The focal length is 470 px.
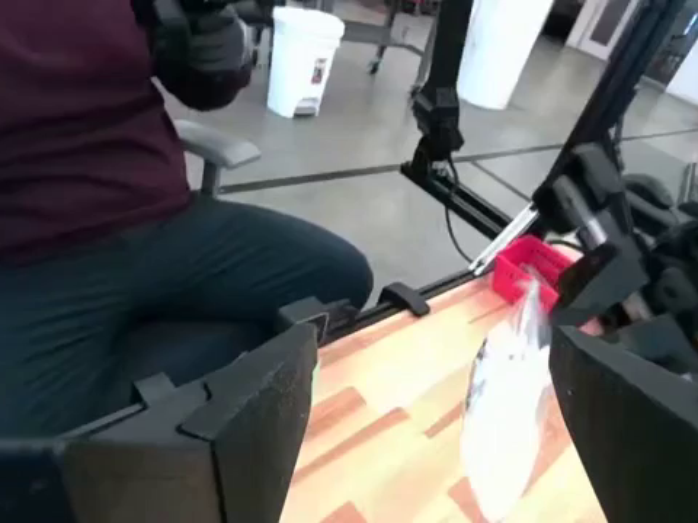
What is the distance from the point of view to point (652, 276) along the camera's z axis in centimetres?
23.4

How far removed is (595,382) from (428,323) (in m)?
0.49

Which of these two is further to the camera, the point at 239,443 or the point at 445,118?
the point at 445,118

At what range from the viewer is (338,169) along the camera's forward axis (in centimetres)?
267.3

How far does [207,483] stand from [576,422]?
7.0 centimetres

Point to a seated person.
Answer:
(71, 175)

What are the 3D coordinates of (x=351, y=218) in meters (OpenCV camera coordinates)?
(0.016, -0.206, 2.293)

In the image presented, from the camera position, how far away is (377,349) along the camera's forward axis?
1.680 ft

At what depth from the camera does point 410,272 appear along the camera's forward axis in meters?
2.06

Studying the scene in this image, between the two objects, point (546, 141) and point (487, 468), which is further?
point (546, 141)

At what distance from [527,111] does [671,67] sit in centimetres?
194.8

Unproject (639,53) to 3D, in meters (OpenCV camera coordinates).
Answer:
(0.352, -0.254, 0.544)

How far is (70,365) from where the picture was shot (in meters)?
0.55

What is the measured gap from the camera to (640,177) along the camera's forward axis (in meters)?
0.95

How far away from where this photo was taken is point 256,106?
307.3 centimetres

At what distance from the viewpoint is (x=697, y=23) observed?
4757 millimetres

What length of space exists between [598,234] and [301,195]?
2148 mm

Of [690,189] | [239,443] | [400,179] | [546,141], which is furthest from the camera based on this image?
[546,141]
